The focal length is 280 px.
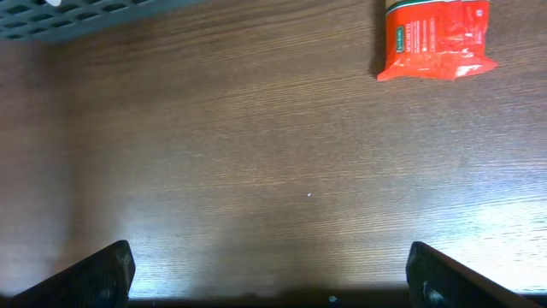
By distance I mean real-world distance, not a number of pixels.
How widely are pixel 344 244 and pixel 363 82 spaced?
17.8 cm

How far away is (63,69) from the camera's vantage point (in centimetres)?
38.4

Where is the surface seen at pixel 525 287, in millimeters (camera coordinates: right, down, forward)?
(249, 131, 270)

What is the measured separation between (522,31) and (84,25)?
0.466 m

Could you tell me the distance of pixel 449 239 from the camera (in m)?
0.283

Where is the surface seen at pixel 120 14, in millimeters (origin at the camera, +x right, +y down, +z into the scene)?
(-172, -160, 315)

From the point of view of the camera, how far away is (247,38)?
0.322 meters

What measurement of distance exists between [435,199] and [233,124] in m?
0.234

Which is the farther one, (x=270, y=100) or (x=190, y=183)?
(x=190, y=183)

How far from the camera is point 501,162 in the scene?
0.884 feet

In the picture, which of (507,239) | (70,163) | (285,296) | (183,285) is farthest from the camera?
(70,163)

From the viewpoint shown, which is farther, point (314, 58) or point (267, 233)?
point (267, 233)

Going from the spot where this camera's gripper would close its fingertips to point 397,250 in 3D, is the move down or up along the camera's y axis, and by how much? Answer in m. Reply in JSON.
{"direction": "down", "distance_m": 0.069}

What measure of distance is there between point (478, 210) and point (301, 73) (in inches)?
9.06

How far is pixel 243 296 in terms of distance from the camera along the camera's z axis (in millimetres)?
340

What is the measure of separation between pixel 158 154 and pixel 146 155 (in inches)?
0.70

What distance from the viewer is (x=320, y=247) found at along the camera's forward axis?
315mm

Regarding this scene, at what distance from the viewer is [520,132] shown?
0.264 m

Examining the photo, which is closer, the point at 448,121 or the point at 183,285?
the point at 448,121

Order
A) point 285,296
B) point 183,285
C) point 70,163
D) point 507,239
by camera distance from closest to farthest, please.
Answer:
point 507,239 < point 285,296 < point 183,285 < point 70,163

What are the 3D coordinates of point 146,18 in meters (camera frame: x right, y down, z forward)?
(-0.158, -0.172, 0.350)

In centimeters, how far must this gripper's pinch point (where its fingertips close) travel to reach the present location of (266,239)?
24.4

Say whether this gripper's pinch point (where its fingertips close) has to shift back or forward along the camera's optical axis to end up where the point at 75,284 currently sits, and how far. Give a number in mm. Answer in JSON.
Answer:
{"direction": "back", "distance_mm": 27}

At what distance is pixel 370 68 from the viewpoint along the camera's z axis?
29.3 centimetres

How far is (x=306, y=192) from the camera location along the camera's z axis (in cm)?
31.5

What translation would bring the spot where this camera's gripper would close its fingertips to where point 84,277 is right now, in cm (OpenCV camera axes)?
(-4.8, -0.3, -2.4)

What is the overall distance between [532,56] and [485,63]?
0.174 ft
